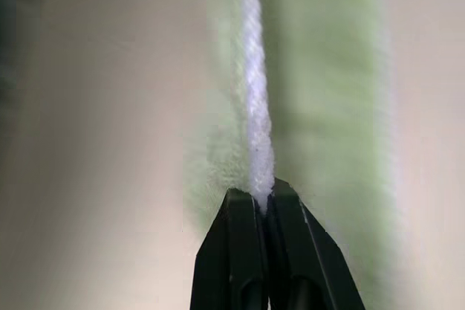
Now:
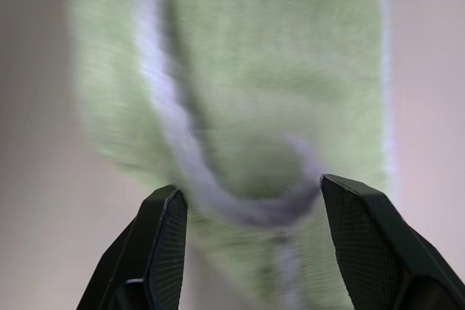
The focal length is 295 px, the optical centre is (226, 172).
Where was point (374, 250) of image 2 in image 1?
on the gripper
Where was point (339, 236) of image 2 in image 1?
on the gripper
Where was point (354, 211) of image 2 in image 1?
on the gripper
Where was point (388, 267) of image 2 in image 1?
on the gripper
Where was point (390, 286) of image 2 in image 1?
on the gripper
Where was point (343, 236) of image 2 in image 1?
on the gripper
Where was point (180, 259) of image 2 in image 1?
on the gripper
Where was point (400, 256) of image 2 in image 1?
on the gripper
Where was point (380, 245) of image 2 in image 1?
on the gripper
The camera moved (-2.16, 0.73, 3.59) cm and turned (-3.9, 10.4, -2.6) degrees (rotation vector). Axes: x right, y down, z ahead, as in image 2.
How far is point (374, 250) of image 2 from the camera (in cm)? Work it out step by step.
Match in image 1: it moves with the camera, so can't triangulate
Estimated depth ≈ 6.7 cm
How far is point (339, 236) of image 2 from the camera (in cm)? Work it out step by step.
Match in image 1: it moves with the camera, so can't triangulate
Estimated depth ≈ 8.7 cm
